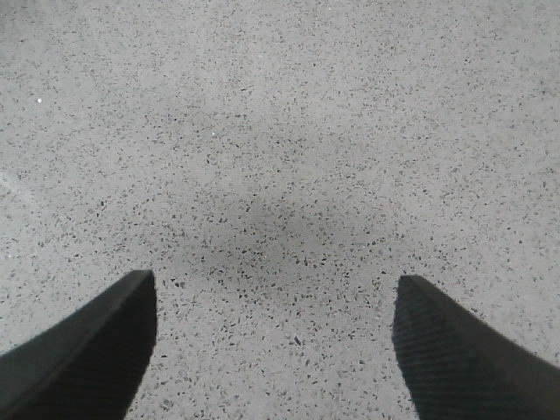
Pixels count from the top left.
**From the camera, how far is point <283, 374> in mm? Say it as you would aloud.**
two hundred sixty-one millimetres

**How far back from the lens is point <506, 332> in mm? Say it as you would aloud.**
two hundred seventy millimetres

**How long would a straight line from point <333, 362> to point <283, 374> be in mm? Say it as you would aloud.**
thirty-two millimetres

